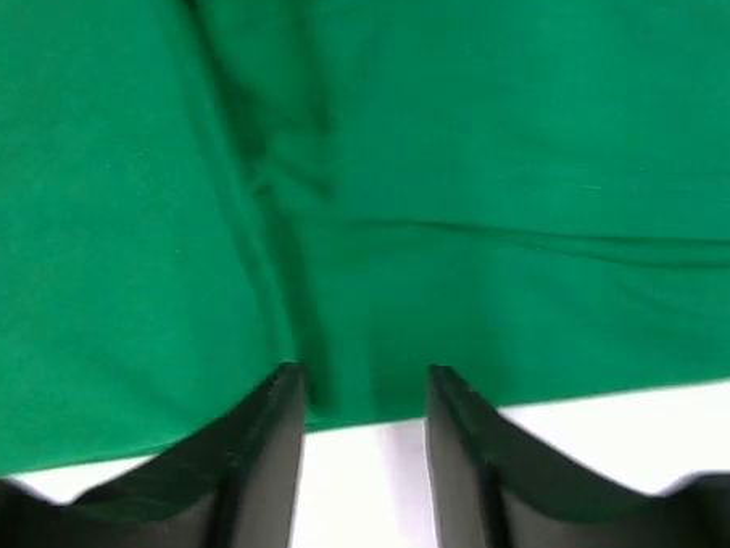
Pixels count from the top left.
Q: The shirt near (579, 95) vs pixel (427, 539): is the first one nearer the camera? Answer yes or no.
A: Yes.
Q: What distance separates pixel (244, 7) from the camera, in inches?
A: Somewhere near 7.0 in.
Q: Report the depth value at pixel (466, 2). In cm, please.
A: The camera is 18.1 cm from pixel (466, 2).
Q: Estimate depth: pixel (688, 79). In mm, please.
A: 187 mm from the camera.
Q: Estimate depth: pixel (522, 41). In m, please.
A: Roughly 0.184 m.
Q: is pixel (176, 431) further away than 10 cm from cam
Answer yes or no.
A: Yes.
